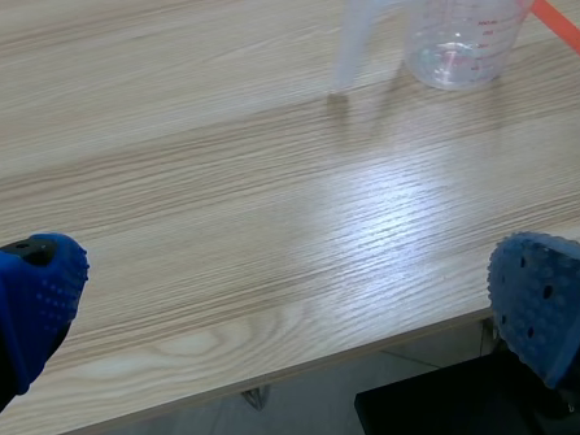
Pixel (331, 18) — depth? Measure in centimeters. Leave out the unit. Answer: 46.7
Give the depth of pixel (275, 287) relative to the camera. Measure in centimeters. Leave out the unit. Answer: 30.2
Give the 3D distance separating pixel (249, 74) and pixel (31, 116). Measure in centimeters. Leave out the unit. Answer: 18.2
What's the z-distance of pixel (177, 166) from the camera? Measure in centimeters. Leave out the unit. Answer: 36.4
Length of the straight line joining pixel (177, 166) and pixel (275, 287)? Measure in centimeters. Leave out the unit. Answer: 12.3
Tell me the distance from the viewpoint to pixel (31, 116). Measure in centimeters. Leave out the unit. Answer: 40.4
Pixel (46, 346) is how far from the camera? Measure in centimeters. Leave out the unit. Answer: 9.5
